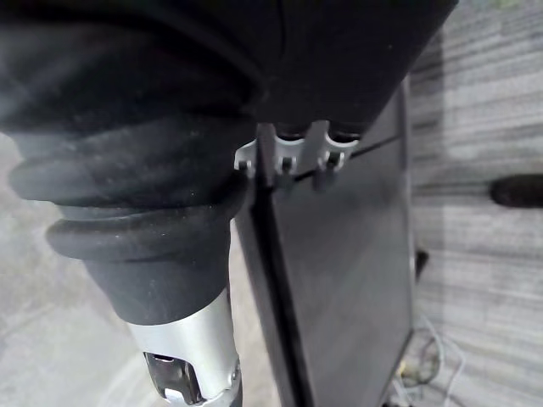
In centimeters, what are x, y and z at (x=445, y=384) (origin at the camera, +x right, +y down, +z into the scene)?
(53.5, 50.5, 74.1)

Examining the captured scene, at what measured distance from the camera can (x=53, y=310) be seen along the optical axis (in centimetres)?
16.0

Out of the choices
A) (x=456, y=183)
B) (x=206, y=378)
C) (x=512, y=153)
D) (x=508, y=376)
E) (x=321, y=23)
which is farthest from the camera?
(x=508, y=376)

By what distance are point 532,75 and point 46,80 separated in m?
0.637

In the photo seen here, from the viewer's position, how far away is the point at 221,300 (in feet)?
0.247

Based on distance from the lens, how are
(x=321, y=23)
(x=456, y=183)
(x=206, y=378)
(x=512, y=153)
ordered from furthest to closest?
(x=456, y=183), (x=512, y=153), (x=206, y=378), (x=321, y=23)

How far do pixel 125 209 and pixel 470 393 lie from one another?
1.028m

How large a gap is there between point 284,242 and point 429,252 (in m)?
0.595

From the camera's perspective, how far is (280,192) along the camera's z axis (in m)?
0.184

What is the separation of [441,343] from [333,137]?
2.769ft

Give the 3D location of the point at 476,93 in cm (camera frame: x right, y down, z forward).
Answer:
(39.2, -22.1, 46.3)

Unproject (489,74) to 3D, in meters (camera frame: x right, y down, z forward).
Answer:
(0.399, -0.246, 0.440)

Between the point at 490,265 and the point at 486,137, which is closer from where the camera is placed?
the point at 486,137

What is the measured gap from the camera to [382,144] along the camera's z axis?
0.327 meters

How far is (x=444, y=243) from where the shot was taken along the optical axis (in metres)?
0.603

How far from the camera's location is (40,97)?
35mm

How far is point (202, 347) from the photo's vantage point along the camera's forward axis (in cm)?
7.1

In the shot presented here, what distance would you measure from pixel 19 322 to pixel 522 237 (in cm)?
75.2

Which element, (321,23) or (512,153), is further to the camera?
(512,153)

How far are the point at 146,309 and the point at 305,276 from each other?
169 millimetres

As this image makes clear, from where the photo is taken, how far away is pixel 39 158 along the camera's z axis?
0.140 ft

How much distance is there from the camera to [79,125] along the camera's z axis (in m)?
0.039
